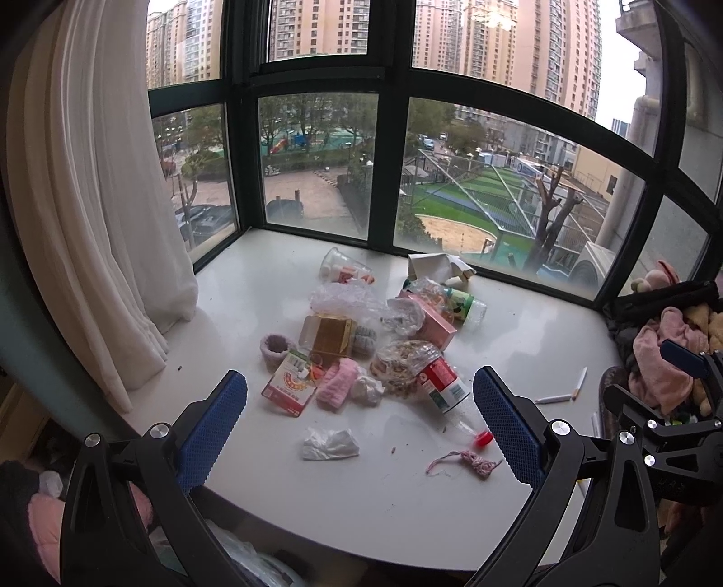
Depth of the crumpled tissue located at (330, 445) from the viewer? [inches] 16.0 in
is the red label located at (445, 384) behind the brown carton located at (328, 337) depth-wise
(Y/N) N
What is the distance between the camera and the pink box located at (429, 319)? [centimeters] 58.7 cm
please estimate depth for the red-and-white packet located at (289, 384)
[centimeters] 49.1 cm
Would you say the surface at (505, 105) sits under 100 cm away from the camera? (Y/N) Y
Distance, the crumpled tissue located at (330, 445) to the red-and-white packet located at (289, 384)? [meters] 0.142 m
